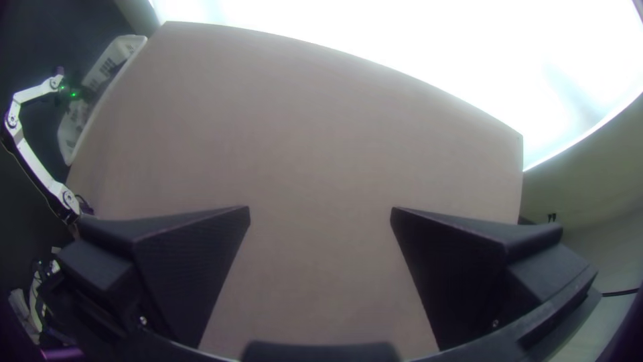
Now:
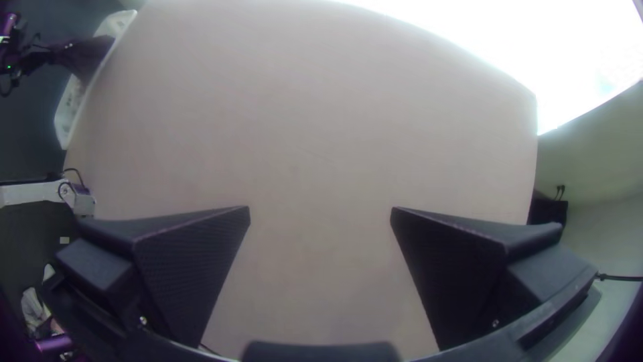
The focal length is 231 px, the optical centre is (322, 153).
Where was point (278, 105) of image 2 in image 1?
[283, 151]
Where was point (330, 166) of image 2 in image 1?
[329, 209]
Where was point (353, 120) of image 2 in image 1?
[351, 168]
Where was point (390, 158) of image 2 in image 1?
[383, 202]
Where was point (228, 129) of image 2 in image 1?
[237, 170]
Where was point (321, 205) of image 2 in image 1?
[320, 243]
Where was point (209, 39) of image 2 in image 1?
[219, 80]
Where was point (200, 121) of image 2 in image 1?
[210, 160]
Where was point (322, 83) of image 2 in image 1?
[324, 132]
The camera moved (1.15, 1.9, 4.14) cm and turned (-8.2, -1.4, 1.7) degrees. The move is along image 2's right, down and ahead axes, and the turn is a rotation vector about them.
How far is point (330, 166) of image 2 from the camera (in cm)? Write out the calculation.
Same point in image 1: (329, 209)
Lens distortion: small
Corrected for the turn = (329, 209) rotated by (8.2, 1.4, -1.7) degrees = (336, 175)
Parallax in y = 175 − 166 = 9 px, too small to triangulate
Depth ≈ 34.3 cm
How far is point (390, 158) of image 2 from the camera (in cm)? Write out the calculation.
Same point in image 1: (383, 202)
Lens distortion: small
Corrected for the turn = (383, 202) rotated by (8.2, 1.4, -1.7) degrees = (389, 167)
Parallax in y = 167 − 158 = 9 px, too small to triangulate
Depth ≈ 34.1 cm
